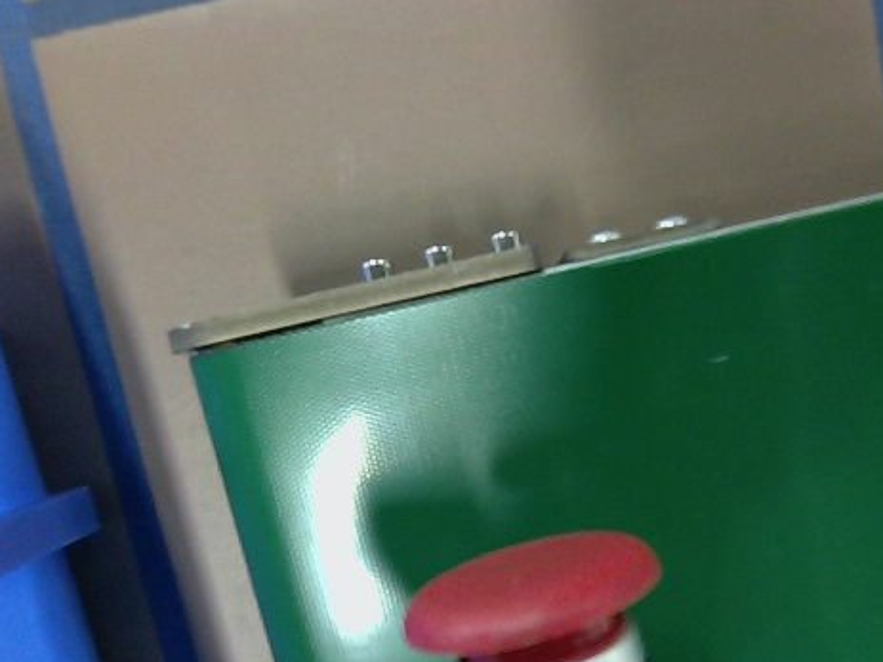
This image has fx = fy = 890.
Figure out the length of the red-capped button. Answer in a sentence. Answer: Tip to tip, the red-capped button measures about 4.2 cm.
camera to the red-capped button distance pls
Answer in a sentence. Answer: The red-capped button has a depth from the camera of 14.0 cm.
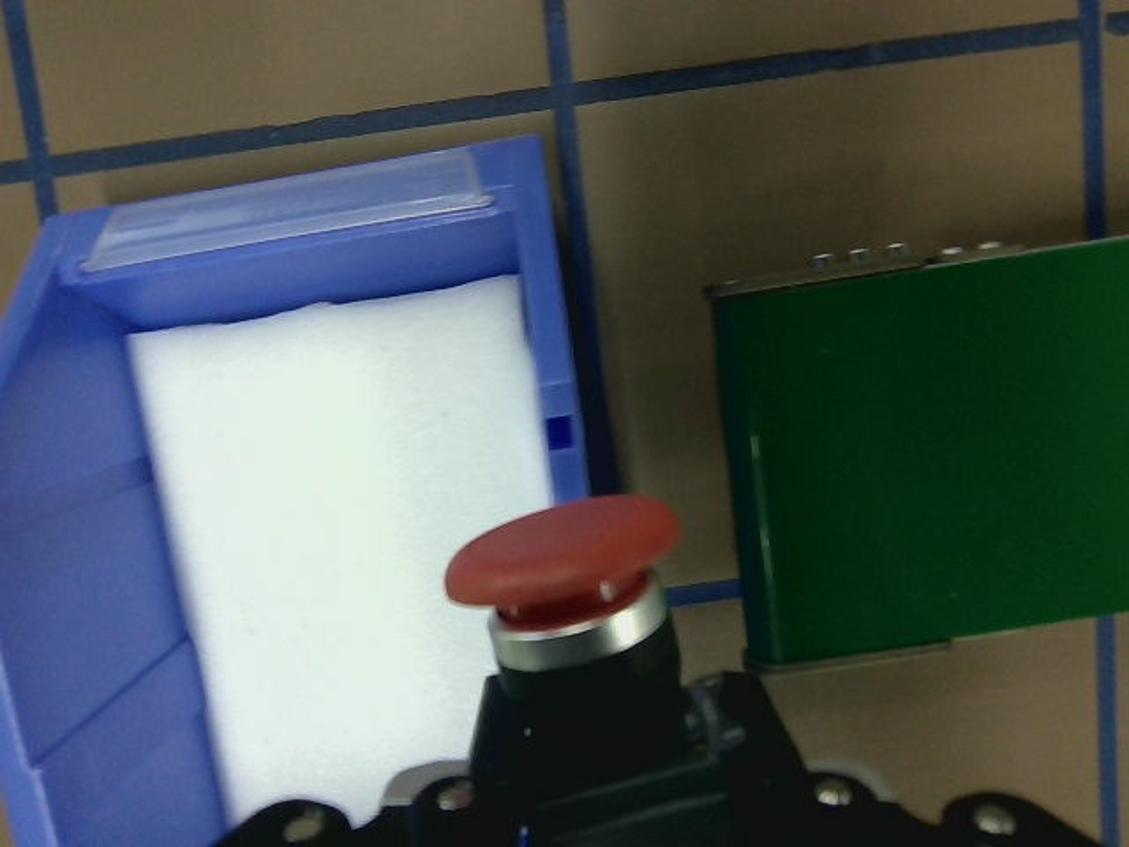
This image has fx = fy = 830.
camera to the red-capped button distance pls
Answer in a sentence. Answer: The red-capped button has a depth from the camera of 14.0 cm.
